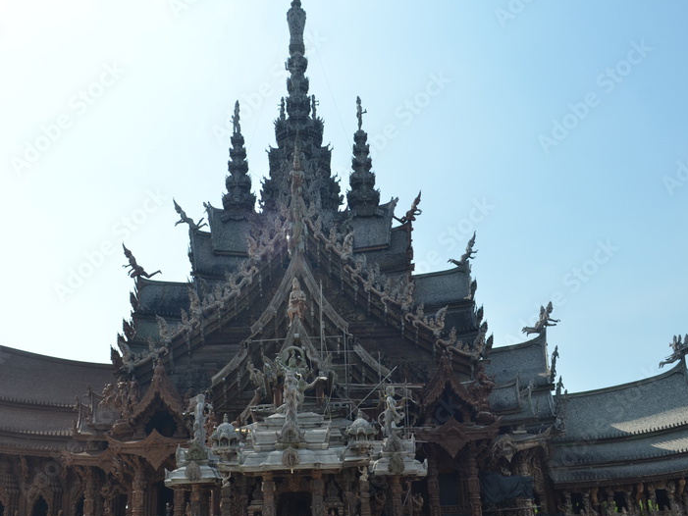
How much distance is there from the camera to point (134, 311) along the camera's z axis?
33.1m

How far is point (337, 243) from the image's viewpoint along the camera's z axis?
97.2 feet

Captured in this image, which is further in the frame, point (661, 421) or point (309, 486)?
point (661, 421)

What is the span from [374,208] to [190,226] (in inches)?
404

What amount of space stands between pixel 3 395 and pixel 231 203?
54.4 feet

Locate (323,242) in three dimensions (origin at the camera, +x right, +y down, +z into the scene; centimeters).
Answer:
(-84, -61, 2957)

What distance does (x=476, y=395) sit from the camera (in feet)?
84.0

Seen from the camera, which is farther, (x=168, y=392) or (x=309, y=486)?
(x=168, y=392)

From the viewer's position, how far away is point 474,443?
24520 mm

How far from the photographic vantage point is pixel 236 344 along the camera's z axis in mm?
28198

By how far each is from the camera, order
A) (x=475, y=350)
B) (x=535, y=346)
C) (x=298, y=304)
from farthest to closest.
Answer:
(x=535, y=346) > (x=475, y=350) > (x=298, y=304)

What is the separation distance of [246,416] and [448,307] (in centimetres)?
1385

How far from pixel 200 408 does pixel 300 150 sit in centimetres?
2824

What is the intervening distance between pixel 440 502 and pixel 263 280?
10.7 metres

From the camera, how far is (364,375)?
2480 cm

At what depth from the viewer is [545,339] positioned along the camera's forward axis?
1347 inches

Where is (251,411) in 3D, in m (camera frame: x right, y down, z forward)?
(-2.66, 4.44, 20.81)

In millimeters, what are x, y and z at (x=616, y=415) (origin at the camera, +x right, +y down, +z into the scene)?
(12489, 7224, 33418)

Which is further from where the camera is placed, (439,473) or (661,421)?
(661,421)

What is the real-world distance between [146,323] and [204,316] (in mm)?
6073

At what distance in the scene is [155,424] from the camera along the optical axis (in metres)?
25.8

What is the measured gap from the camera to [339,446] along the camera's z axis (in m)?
17.7

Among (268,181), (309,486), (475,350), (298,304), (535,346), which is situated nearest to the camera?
(309,486)
